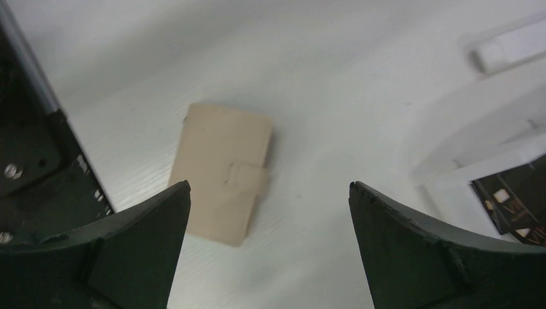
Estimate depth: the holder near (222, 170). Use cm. 21.9 centimeters.
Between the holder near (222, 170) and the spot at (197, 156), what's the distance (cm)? 2.3 centimeters.
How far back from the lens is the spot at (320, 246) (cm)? 24.2 centimeters.
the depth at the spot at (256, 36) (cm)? 26.9 centimeters.
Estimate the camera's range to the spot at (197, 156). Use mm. 221 millimeters.
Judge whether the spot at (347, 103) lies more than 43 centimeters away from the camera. No.
